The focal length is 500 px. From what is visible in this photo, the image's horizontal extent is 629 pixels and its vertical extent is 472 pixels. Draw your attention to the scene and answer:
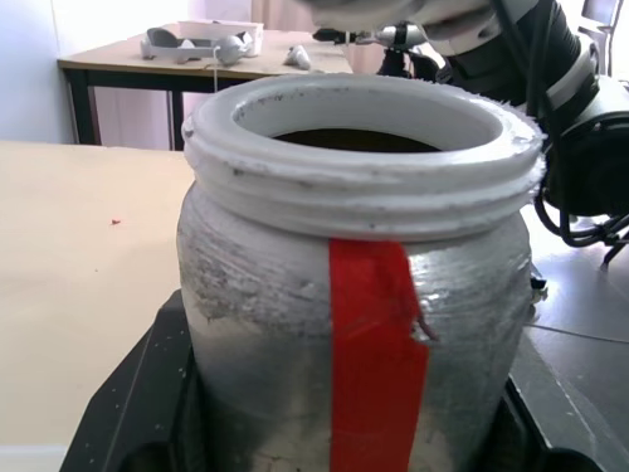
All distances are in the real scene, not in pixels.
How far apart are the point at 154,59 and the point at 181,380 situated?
122.4 cm

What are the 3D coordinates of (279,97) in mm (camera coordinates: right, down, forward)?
(-5, -19, 69)

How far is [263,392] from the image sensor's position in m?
0.06

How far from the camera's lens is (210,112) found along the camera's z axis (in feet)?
0.20

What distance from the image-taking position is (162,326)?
0.07m

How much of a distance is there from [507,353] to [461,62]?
0.25 m

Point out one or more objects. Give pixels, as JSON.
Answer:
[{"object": "jar", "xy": [357, 324]}]

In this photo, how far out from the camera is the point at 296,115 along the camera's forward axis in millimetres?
70

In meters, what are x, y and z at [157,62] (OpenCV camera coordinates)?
(-0.355, -0.394, 1.127)

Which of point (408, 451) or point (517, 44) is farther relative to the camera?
point (517, 44)

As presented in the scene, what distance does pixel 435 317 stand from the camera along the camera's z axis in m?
0.06

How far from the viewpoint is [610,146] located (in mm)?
297

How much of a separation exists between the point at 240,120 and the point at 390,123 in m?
0.02

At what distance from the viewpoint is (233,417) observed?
6.2 cm

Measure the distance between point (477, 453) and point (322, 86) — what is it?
54mm

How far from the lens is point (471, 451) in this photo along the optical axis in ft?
0.21
